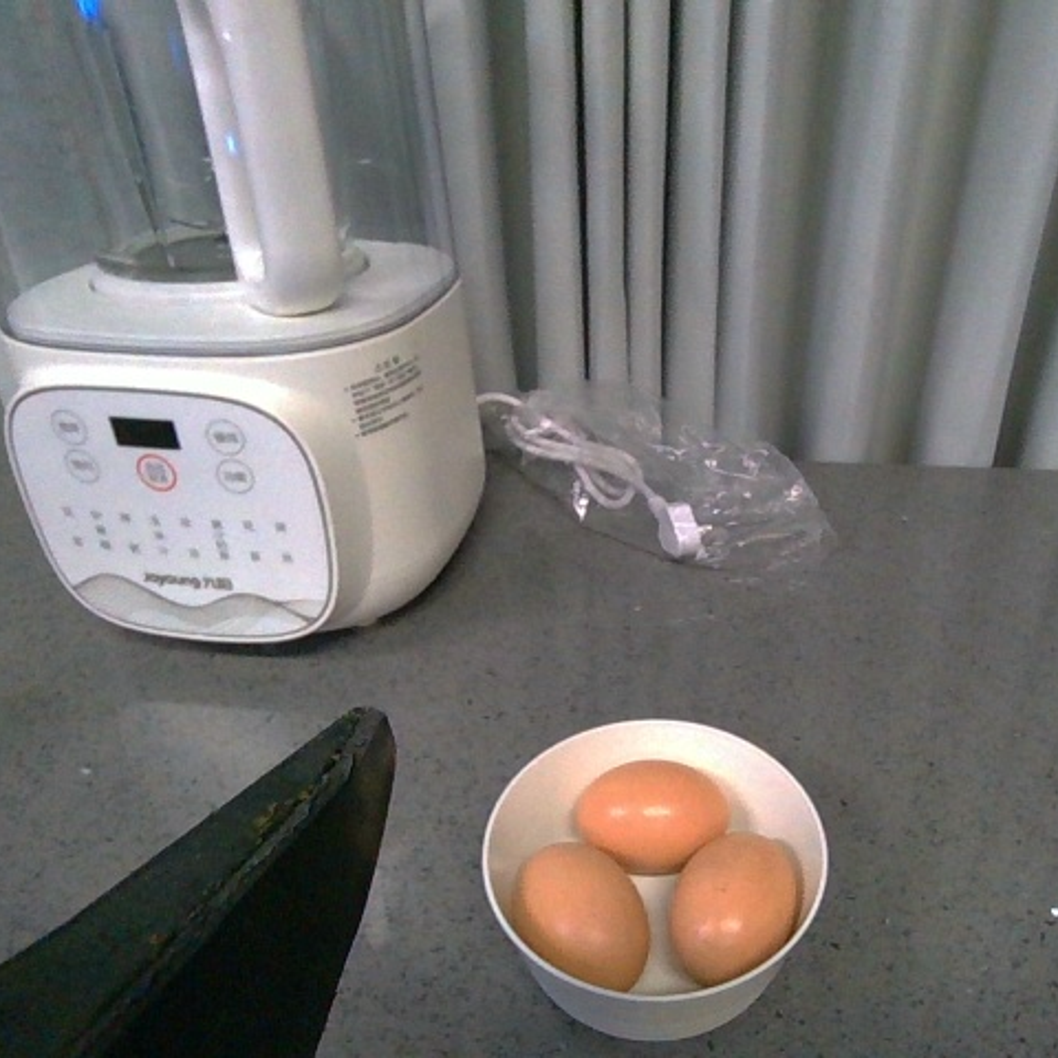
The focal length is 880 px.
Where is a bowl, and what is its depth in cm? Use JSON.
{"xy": [668, 1008], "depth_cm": 25.7}
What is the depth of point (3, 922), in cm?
32.2
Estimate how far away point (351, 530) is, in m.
0.408
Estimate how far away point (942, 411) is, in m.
0.675
